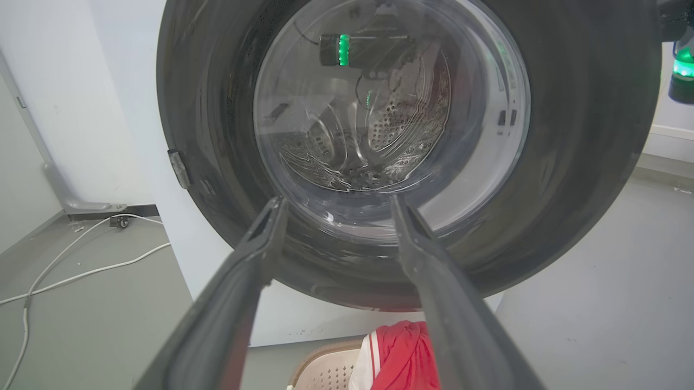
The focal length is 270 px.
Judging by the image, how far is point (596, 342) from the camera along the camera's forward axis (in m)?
0.566

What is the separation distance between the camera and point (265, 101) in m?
0.339

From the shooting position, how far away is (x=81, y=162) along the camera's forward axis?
89.2 cm

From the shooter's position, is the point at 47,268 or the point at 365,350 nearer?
the point at 365,350

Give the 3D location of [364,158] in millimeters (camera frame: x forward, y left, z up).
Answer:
(425, -31, 47)

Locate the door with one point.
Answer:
[569, 163]

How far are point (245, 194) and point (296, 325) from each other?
0.315 metres

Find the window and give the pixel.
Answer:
[390, 124]

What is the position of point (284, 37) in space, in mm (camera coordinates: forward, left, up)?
(305, 69, 175)

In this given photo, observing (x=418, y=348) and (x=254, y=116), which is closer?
(x=254, y=116)

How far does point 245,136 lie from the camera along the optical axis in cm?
33.5

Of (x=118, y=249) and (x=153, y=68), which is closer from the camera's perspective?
(x=153, y=68)

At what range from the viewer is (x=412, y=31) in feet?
1.080

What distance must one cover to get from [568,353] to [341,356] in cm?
51.3

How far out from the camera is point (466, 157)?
40.8 cm

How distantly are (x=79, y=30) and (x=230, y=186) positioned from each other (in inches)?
32.93

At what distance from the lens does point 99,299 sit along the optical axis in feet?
2.247

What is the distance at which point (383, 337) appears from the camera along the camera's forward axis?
42.1 cm

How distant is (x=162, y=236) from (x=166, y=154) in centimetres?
75.4
